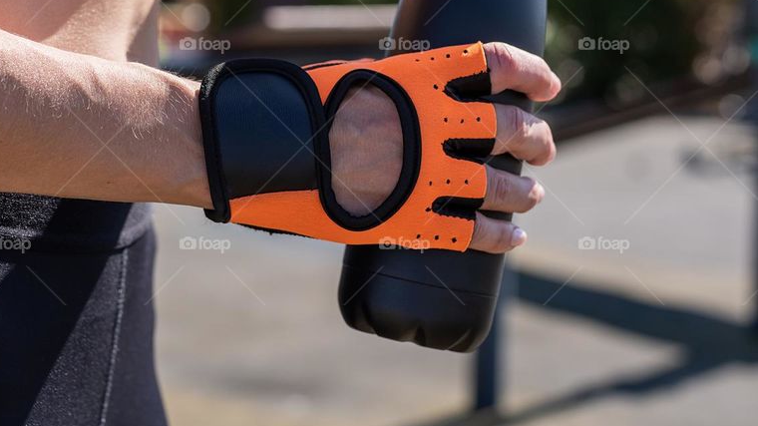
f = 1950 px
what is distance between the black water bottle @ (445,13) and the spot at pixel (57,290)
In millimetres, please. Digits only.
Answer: 220
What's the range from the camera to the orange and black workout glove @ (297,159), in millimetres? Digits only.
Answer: 824
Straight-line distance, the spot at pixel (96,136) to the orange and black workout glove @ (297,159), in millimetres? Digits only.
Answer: 86
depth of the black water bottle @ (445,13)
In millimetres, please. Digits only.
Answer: 904
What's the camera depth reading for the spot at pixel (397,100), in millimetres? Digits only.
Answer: 838
